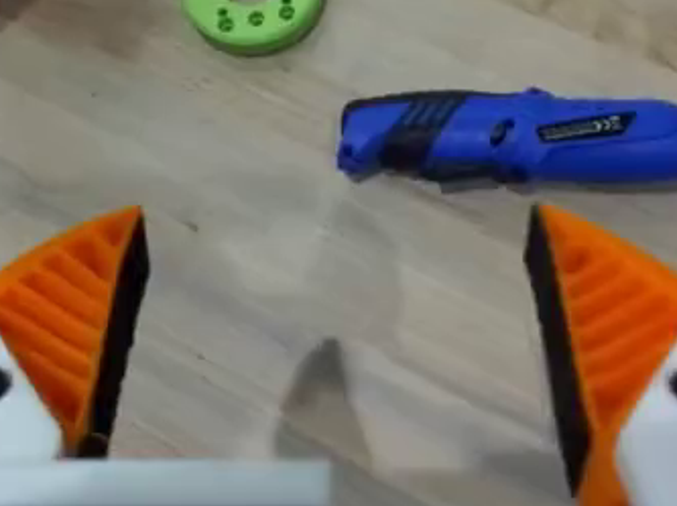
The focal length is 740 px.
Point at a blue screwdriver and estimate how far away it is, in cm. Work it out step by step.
Position in the image: (440, 135)
Opposite edges: (550, 179), (551, 95)
Apparent size = √((551 − 550)² + (179 − 95)²) = 84 px
True size ≈ 4.5 cm
Depth = focal length × true size ÷ apparent size = 740 × 4.5 ÷ 84 = 39.6 cm
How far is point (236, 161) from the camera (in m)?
0.45
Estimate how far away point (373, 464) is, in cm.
39.4
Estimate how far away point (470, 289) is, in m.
0.41
